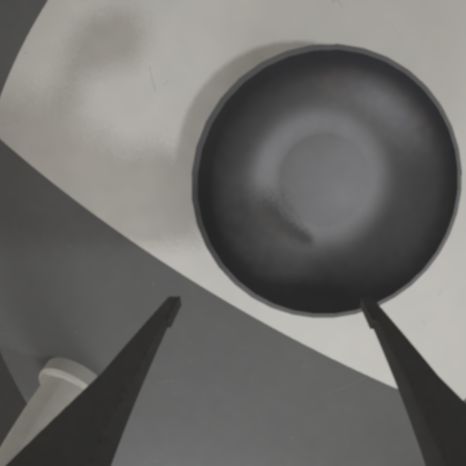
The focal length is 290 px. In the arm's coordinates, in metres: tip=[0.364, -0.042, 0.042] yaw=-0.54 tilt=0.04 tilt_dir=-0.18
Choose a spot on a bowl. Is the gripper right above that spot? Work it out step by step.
Bowl: pixel (326, 181)
Spot straight below the gripper: (268, 264)
Gap right in the image ≈ 0.036 m
Gap up in the image ≈ 0.049 m
Image right, in the arm's axes = (cos(yaw), sin(yaw)) = (cos(-0.54), sin(-0.54)) = (0.858, -0.514)
Image up, in the arm's axes = (-sin(yaw), cos(yaw)) = (0.514, 0.858)
Move = gap right * image right + gap up * image up = 0.036 * (0.858, -0.514) + 0.049 * (0.514, 0.858) = (0.056, 0.024) m
Target = tip + move = (0.364, -0.042) + (0.056, 0.024) = (0.420, -0.018) m
Length of the move = sqrt(0.056^2 + 0.024^2) = 0.061 m
Lined up (within 0.02 m)? 0.061 >= 0.02, so no
